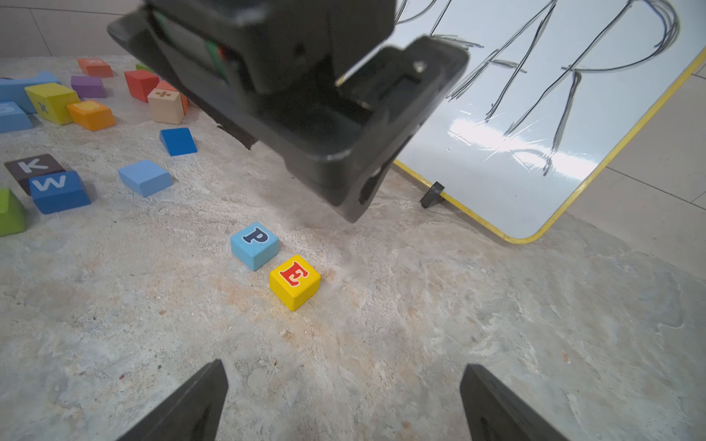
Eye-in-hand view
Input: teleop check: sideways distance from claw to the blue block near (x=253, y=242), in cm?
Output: 7.6 cm left
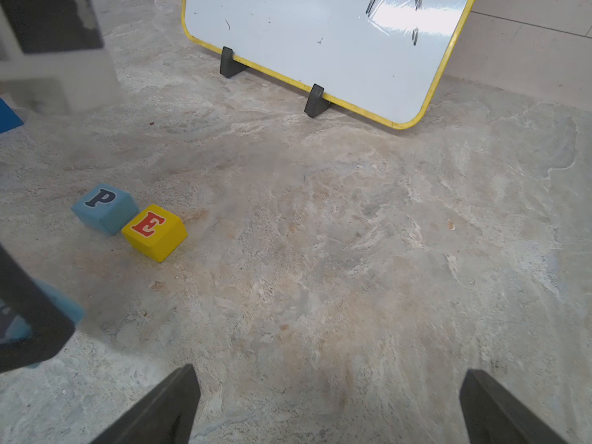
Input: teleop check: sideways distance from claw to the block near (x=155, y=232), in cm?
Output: 12.6 cm left
